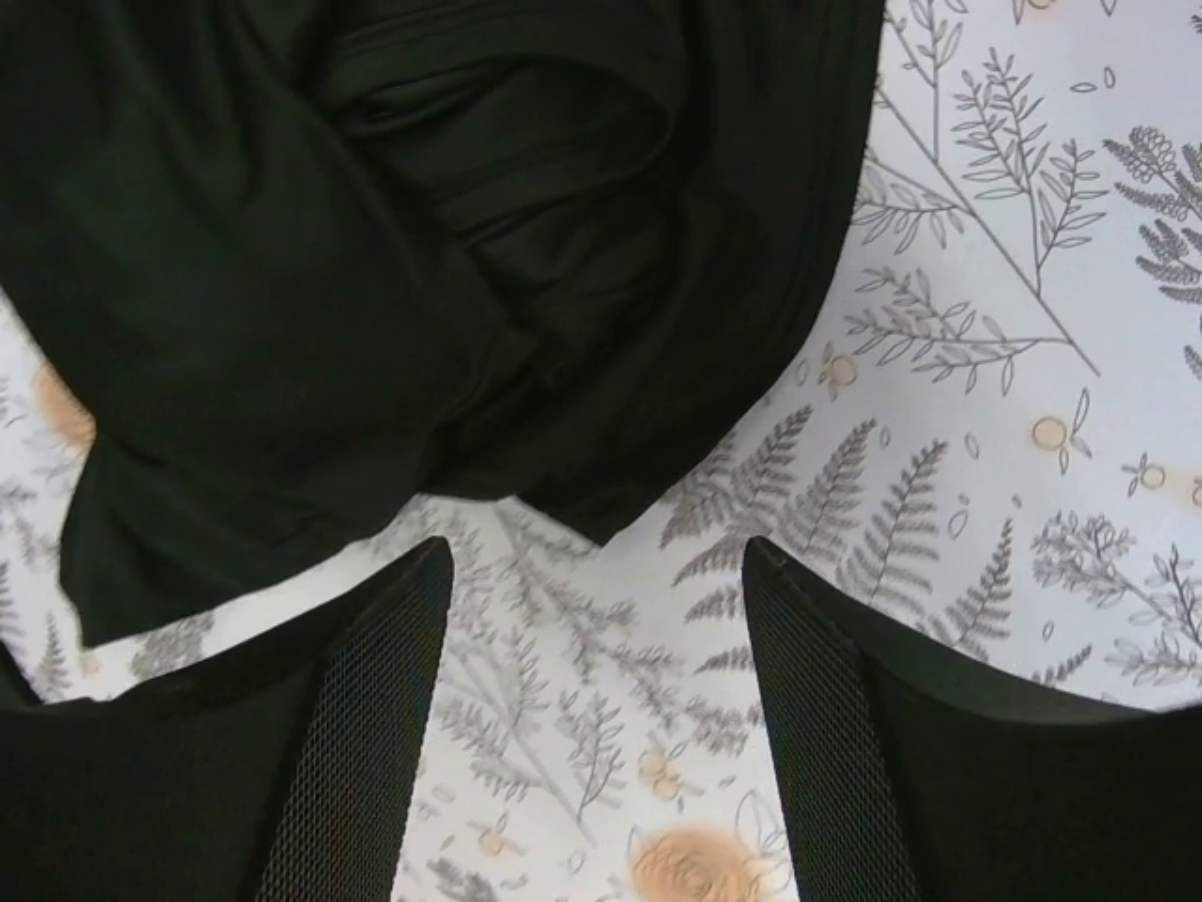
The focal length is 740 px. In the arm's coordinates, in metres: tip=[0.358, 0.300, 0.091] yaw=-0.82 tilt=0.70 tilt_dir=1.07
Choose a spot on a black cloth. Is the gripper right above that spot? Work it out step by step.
Black cloth: pixel (344, 258)
Where the gripper would land: (660, 473)
Offset right in the image ≈ -0.077 m
Offset up in the image ≈ 0.061 m
Image right, in the arm's axes = (cos(yaw), sin(yaw)) = (cos(-0.82), sin(-0.82)) = (0.682, -0.731)
Image up, in the arm's axes = (-sin(yaw), cos(yaw)) = (0.731, 0.682)
Move = offset right · image right + offset up · image up = -0.077 · (0.682, -0.731) + 0.061 · (0.731, 0.682) = (-0.008, 0.098) m
New position = tip + move = (0.358, 0.300) + (-0.008, 0.098) = (0.350, 0.398) m
Distance to move = √((-0.008)² + 0.098²) = 0.098 m
Lined up (within 0.02 m)? 0.098 ≥ 0.02, so no
